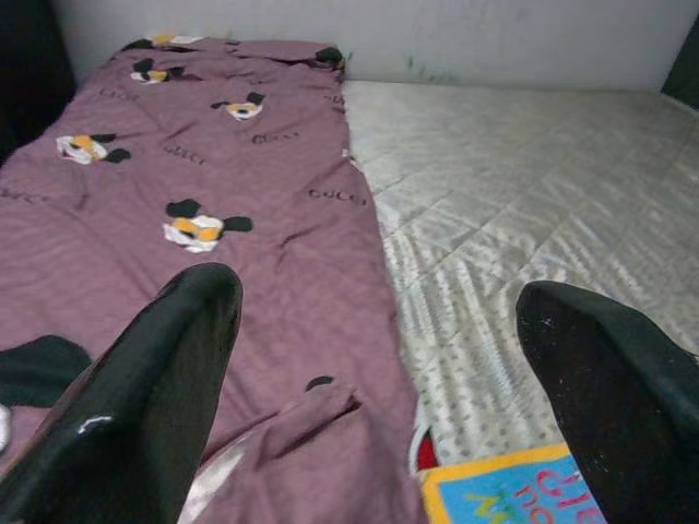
deeper of point column 201, row 435 and point column 74, row 173:
point column 74, row 173
measured depth of point column 471, row 413:
45.8 cm
point column 299, row 165 observed depth:
79.9 cm
farther-by point column 683, row 167 vs point column 194, row 211:
33.5 cm
point column 416, row 480 camera range:
37.7 cm
